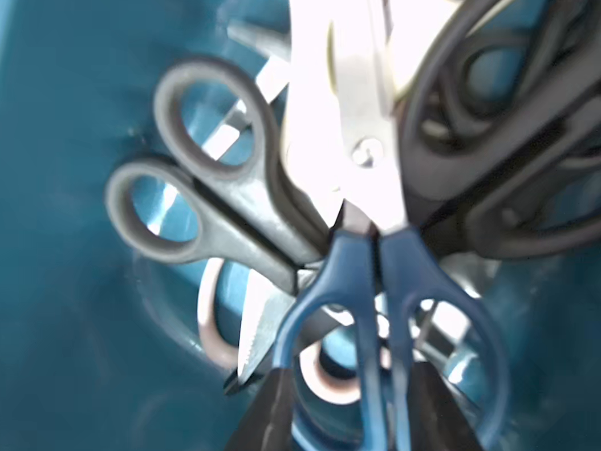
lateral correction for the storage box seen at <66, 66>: left
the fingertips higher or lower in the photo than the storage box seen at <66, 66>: lower
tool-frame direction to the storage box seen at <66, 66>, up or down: up
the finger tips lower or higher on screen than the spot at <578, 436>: higher
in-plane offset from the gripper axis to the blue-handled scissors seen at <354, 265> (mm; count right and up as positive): 2, 25
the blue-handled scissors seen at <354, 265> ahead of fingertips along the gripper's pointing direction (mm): 13
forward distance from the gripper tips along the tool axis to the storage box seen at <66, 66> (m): 0.03
